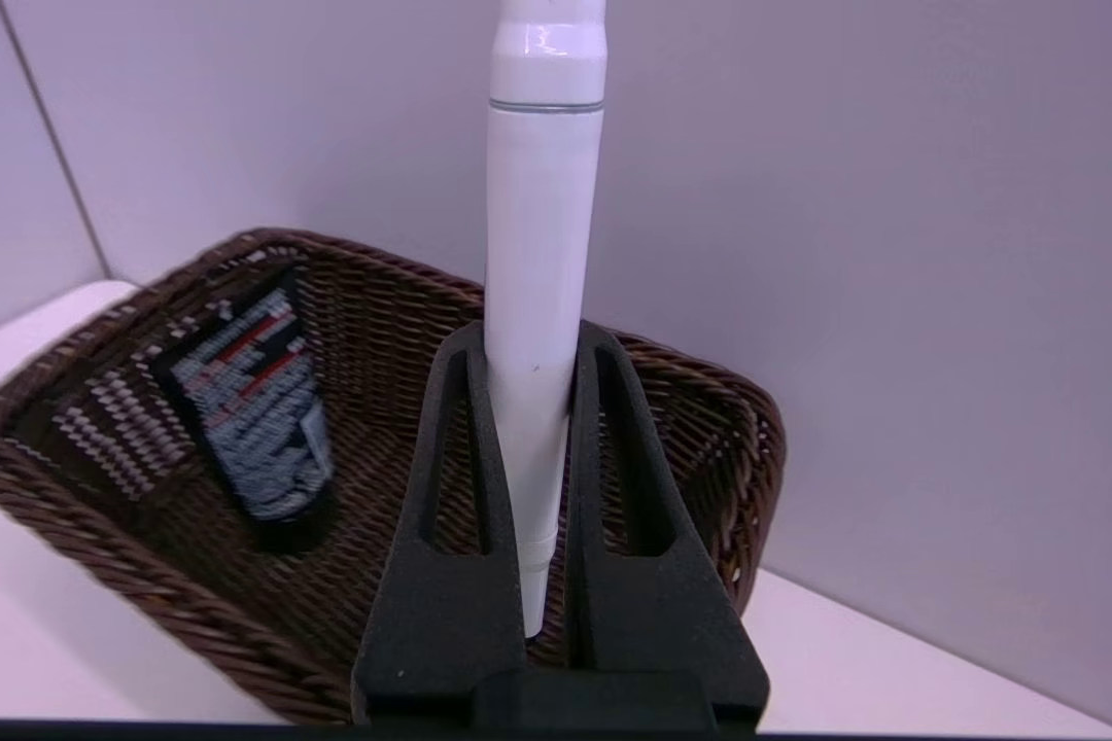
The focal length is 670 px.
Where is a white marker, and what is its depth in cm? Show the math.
Position in the image: (543, 205)
Edges: (485, 313), (581, 319)
Size in pixels = sqrt((581 - 485)^2 + (319 - 313)^2) = 96 px
True size ≈ 1.4 cm
Depth = focal length * true size / size in pixels = 670 * 1.4 / 96 = 9.8 cm
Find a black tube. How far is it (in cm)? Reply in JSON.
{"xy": [250, 412], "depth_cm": 27.5}
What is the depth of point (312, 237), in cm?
37.2
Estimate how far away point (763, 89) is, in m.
0.21
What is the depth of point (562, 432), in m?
0.11
